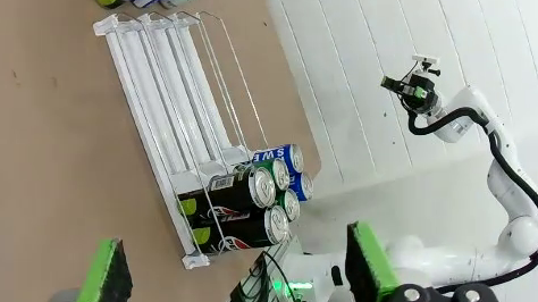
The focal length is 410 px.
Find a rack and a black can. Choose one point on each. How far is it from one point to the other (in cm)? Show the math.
Rack: at (190, 148), depth ≈ 60.7 cm
Black can: at (261, 227), depth ≈ 52.6 cm
Difference across the image ≈ 14.3 cm
Depth difference = 60.7 − 52.6 = 8.1 cm
Total distance = √(difference across the image² + depth difference²) = √(14.3² + 8.1²) = 16.4 cm
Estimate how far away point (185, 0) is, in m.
0.704
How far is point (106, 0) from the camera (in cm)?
55.3
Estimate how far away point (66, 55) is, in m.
0.484
